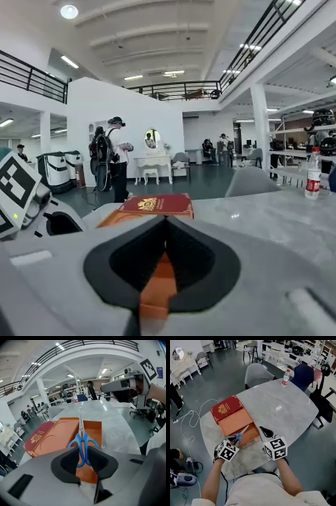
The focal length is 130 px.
The camera is separated from the red lid located at x=153, y=204 by 0.50 m.
Between the spot at pixel x=260, y=70 and the red lid located at x=153, y=204, the distance is 3.28 m.
The spot at pixel x=198, y=121 lies at roughly 5.22 m from the camera.
Of the spot at pixel x=137, y=104 and the spot at pixel x=262, y=108, the more remote from the camera is the spot at pixel x=137, y=104.
